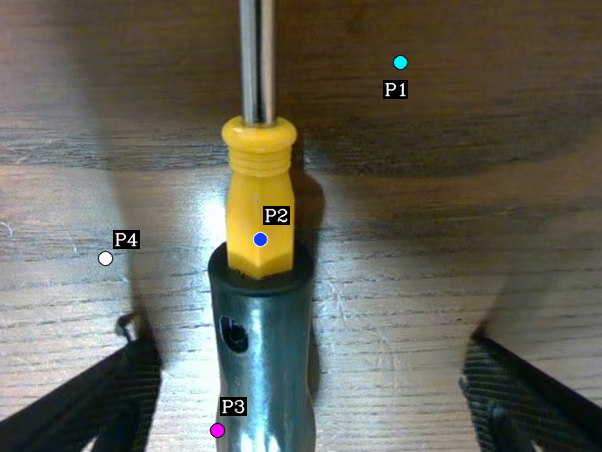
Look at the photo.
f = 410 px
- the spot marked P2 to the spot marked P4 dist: 1.5 inches.
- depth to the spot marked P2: 2.5 inches.
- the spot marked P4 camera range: 3.2 inches.
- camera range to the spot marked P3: 3.6 inches.
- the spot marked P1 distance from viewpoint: 2.4 inches.
